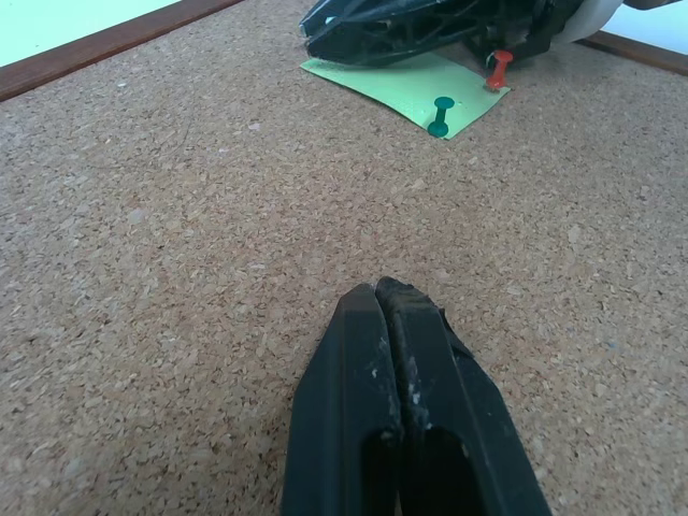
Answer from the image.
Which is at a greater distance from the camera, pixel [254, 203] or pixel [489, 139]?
pixel [489, 139]
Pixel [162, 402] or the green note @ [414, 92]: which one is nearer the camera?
pixel [162, 402]
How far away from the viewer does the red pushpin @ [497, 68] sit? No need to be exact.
7 in
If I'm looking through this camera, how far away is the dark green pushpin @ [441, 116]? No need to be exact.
6 in
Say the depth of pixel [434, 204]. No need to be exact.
5 in
